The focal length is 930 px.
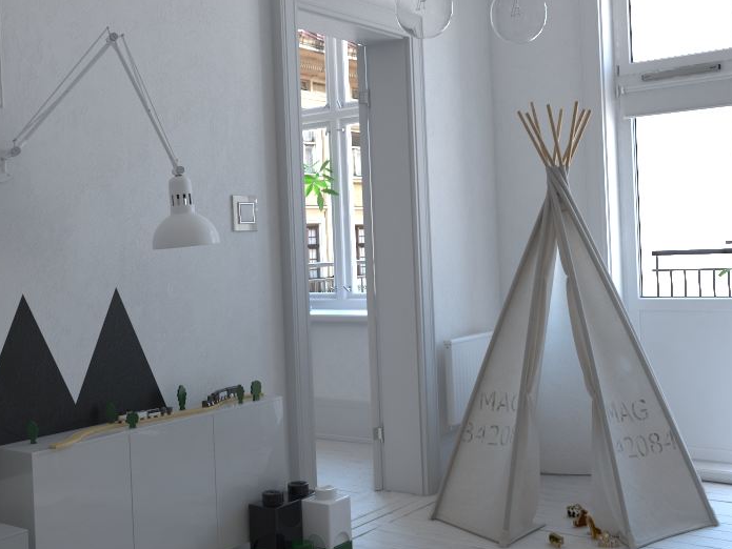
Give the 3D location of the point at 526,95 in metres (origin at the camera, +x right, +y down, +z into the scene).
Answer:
(0.81, -0.91, 4.70)

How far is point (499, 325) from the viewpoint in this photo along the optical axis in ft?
12.8

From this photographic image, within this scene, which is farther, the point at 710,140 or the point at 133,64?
the point at 710,140

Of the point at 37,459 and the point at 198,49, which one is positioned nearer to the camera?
the point at 37,459

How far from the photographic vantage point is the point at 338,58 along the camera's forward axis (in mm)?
5853

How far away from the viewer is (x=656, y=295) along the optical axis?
448cm

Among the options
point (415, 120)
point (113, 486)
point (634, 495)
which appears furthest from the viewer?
point (415, 120)

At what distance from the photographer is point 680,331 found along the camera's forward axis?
4409 mm

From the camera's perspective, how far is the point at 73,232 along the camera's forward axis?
2.80 meters

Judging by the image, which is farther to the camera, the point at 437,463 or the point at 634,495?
the point at 437,463

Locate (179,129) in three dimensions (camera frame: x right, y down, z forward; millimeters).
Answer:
(-624, -486, 3136)

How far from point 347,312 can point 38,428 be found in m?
3.05

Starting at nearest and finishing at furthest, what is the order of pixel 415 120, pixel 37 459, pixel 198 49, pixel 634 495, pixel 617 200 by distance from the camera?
pixel 37 459, pixel 198 49, pixel 634 495, pixel 415 120, pixel 617 200

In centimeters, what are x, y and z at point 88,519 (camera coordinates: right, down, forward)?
(-77, 68, 263)

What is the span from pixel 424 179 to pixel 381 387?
0.98 meters

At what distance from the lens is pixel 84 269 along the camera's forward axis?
2.84 meters

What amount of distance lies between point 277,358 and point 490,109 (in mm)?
1999

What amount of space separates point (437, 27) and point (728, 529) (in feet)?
9.81

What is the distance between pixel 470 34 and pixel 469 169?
0.69 metres

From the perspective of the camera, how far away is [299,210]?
3.54 metres

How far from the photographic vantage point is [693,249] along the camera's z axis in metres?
4.36

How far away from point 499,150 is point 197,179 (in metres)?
2.07

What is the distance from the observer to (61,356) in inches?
109
